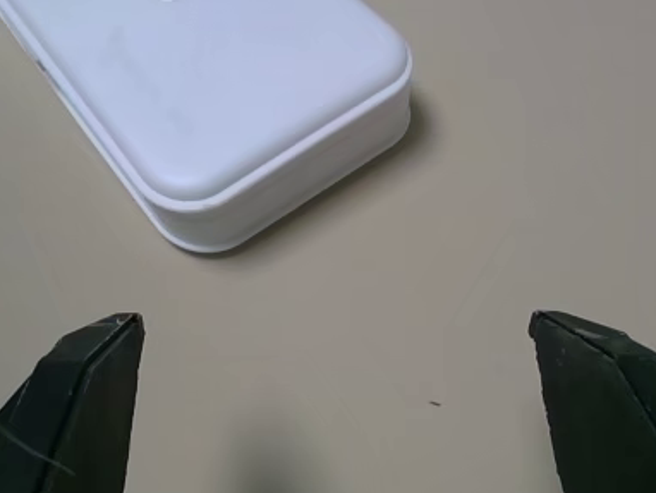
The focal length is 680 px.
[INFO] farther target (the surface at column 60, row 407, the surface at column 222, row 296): The surface at column 222, row 296
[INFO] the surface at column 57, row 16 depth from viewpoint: 211 millimetres
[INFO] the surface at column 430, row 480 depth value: 162 millimetres
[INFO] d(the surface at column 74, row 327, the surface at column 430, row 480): 104 millimetres
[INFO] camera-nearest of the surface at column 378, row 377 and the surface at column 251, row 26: The surface at column 378, row 377
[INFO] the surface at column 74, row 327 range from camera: 185 millimetres
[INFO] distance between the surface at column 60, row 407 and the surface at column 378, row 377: 102 millimetres
